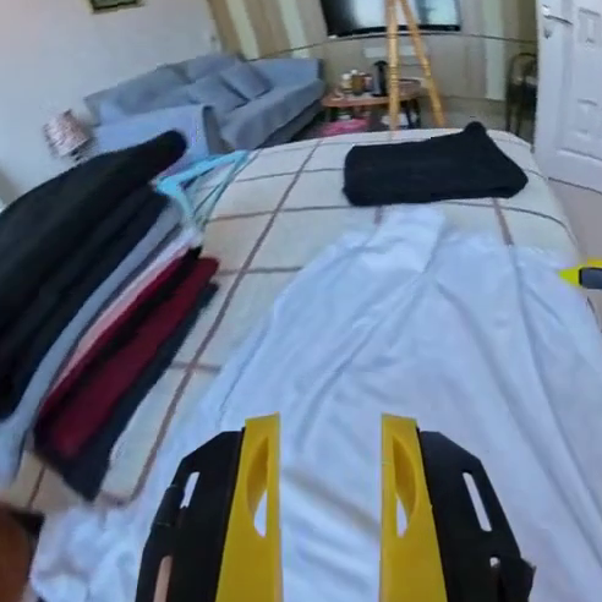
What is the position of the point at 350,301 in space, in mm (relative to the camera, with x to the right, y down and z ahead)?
(60, 0, 424)

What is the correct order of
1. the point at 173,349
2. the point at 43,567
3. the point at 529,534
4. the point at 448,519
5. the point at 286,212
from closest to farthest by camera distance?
1. the point at 448,519
2. the point at 529,534
3. the point at 43,567
4. the point at 173,349
5. the point at 286,212

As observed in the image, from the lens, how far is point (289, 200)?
2.287 feet

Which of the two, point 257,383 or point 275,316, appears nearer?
point 257,383

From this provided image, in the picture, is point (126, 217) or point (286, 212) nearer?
point (126, 217)

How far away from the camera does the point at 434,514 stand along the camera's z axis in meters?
0.067

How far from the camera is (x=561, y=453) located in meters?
0.226

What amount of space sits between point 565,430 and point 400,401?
162 mm

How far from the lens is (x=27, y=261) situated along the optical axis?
0.252 metres

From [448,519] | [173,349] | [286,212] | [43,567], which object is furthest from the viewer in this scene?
[286,212]

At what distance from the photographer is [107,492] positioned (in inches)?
12.38

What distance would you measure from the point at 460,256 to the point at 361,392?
0.824ft

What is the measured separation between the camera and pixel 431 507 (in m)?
0.069

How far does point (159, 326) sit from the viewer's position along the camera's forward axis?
1.349 feet

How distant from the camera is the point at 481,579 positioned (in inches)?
1.93

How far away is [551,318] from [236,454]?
396 mm

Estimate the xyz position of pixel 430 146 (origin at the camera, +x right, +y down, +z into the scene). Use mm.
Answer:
(241, -319, 644)

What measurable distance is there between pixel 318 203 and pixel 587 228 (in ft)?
5.290

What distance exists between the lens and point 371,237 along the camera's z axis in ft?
1.701

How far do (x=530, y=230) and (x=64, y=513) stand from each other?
0.758 metres

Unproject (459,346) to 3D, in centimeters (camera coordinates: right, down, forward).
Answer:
(16.4, 4.0, 33.4)

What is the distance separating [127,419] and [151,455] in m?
0.061
